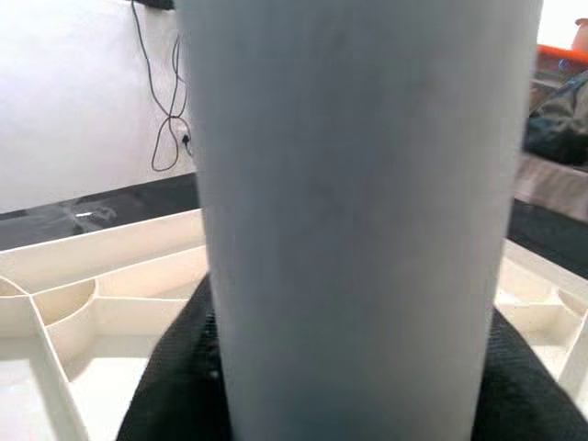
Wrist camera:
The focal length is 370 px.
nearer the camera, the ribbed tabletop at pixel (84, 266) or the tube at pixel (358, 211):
The tube
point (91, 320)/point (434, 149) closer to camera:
Point (434, 149)
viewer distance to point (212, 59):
45 mm
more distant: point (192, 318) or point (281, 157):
Point (192, 318)
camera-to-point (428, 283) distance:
51 mm
